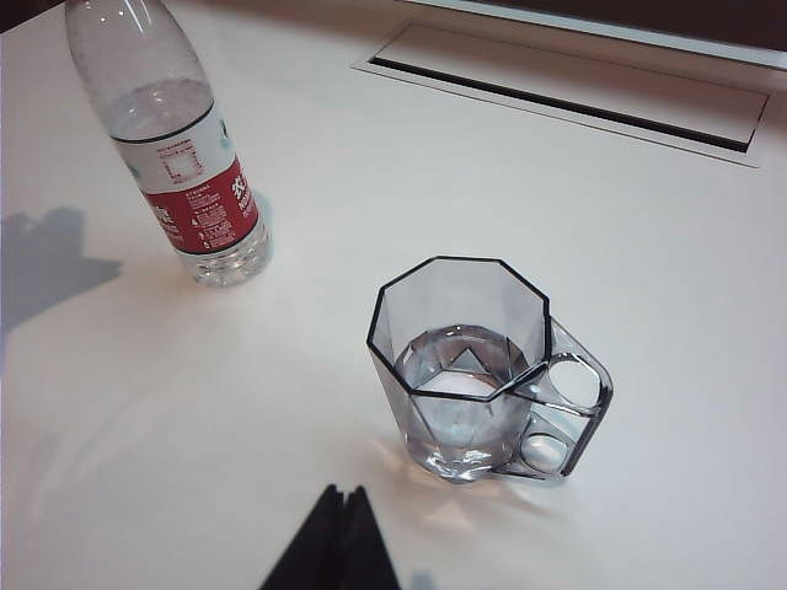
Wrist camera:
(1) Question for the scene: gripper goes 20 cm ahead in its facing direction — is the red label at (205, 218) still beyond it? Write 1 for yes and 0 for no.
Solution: 1
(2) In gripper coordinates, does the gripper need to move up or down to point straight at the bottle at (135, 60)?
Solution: It's up.
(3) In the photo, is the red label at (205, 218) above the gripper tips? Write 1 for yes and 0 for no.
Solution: 1.
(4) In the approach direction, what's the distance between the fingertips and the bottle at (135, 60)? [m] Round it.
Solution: Approximately 0.24 m.
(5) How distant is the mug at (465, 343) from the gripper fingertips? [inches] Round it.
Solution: 8 in away.
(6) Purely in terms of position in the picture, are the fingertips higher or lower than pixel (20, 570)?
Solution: The fingertips are higher in the picture.
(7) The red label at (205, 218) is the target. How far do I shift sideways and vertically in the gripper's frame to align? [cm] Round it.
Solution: You'd move 12 cm left and 6 cm down.
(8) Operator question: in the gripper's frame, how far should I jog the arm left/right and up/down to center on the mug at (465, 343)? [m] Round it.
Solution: It's 0.04 m right and 0.10 m down in the gripper's frame.
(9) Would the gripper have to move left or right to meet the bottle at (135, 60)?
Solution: It's left for the bottle at (135, 60).
